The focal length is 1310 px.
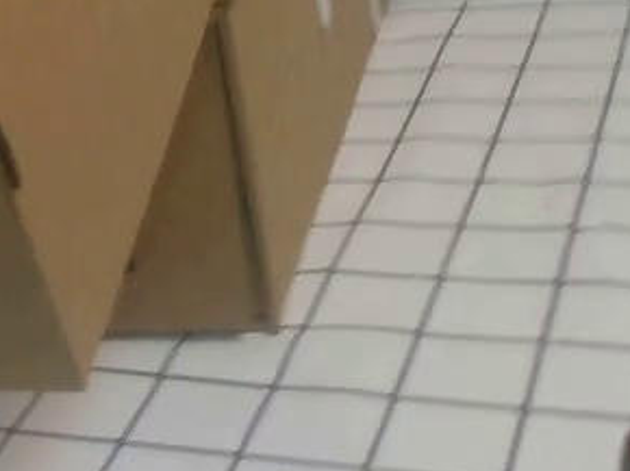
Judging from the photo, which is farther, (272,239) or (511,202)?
(511,202)

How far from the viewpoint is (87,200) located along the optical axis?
1.066 feet

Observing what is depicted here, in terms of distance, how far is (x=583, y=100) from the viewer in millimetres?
664

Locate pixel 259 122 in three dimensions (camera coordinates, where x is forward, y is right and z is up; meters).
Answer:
(0.496, -0.021, 0.043)

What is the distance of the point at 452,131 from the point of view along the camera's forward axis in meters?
0.656

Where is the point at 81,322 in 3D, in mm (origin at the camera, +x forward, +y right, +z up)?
(321, -58, -22)

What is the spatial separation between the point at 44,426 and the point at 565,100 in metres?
0.316

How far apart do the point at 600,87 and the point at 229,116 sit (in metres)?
0.265

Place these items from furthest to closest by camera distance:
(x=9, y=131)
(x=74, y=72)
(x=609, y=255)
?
1. (x=609, y=255)
2. (x=74, y=72)
3. (x=9, y=131)

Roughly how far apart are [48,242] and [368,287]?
10.38 inches

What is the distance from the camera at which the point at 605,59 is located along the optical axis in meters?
0.699

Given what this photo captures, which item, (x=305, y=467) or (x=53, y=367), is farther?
(x=305, y=467)

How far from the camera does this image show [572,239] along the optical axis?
1.836 ft

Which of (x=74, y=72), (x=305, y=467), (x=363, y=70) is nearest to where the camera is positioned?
(x=74, y=72)

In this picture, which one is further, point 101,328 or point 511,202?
point 511,202

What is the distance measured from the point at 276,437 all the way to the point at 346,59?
0.255 m

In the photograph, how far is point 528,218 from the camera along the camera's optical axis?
0.579 metres

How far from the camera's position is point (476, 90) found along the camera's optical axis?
2.273ft

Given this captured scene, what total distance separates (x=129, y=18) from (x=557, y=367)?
22.1cm

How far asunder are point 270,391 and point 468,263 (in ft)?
0.361

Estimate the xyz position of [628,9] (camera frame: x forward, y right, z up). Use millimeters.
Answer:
(749, 172, 125)

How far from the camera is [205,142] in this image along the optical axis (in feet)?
1.574

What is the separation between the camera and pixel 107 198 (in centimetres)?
33.9
